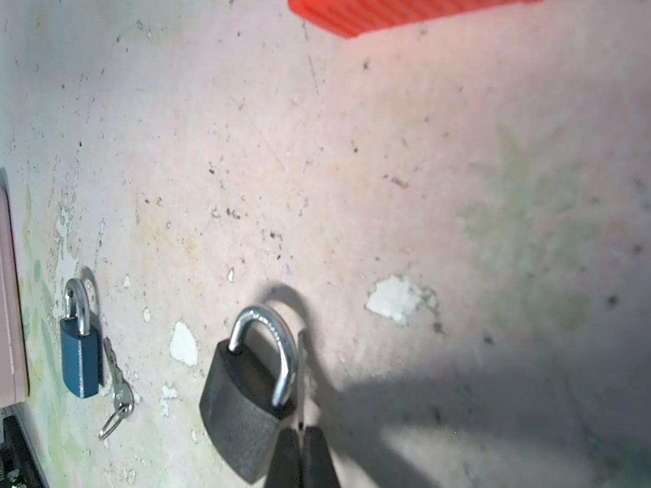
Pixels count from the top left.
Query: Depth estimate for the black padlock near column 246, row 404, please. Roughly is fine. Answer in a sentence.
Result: It's roughly 11 cm from the lens.
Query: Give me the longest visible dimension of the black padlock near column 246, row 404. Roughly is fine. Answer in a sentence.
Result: It measures roughly 5 cm.
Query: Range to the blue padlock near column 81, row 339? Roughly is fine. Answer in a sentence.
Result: It's about 21 cm away.
